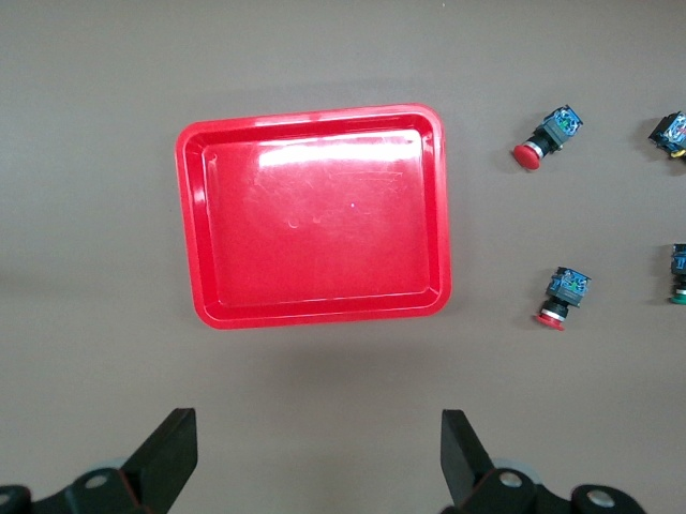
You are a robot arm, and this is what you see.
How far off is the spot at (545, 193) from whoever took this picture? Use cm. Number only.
53.7

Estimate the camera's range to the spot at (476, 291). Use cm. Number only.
55.5

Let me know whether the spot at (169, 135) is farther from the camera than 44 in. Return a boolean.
False

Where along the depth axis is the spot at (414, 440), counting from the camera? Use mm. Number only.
584

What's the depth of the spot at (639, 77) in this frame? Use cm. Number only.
51.5

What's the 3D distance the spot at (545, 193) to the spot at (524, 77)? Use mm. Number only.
148

